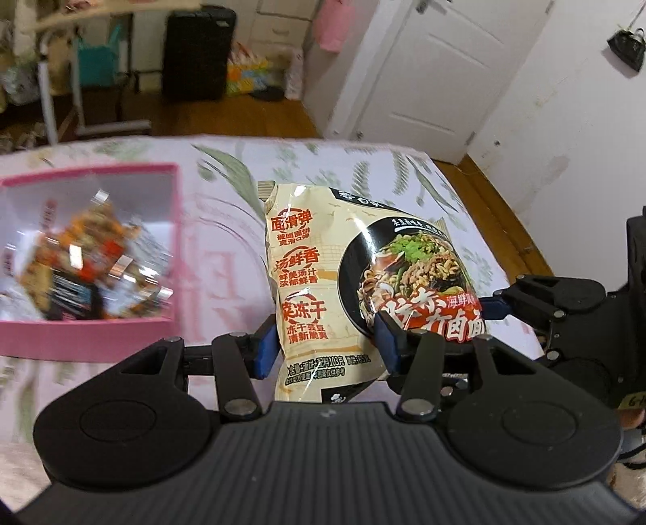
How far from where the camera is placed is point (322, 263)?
158 mm

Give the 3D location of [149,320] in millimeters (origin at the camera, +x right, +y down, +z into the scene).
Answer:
(-142, 55, 207)

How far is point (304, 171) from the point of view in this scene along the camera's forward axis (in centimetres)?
55.1

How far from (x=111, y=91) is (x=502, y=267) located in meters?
2.121

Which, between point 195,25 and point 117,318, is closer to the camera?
point 117,318

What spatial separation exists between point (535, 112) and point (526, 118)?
0.075 meters

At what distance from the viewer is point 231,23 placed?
110.6 centimetres

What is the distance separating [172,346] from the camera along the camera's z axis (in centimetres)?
8.6

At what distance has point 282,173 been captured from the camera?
52.8 cm

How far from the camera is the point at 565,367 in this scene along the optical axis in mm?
108

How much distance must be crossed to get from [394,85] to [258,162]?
43.74 inches

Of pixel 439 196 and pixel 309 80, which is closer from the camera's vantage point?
pixel 439 196

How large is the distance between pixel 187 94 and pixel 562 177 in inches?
80.32

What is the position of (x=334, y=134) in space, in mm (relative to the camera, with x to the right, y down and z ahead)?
(39, -605, 1480)

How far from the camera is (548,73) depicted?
3.668ft

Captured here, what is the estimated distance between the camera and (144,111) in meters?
1.221

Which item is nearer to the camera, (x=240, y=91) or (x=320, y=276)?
(x=320, y=276)

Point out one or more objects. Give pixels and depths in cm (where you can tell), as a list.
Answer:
- black suitcase (198, 53): 116.8 cm
- white door (436, 69): 125.6 cm
- white rack (47, 101)
- pink box (174, 250): 25.4 cm
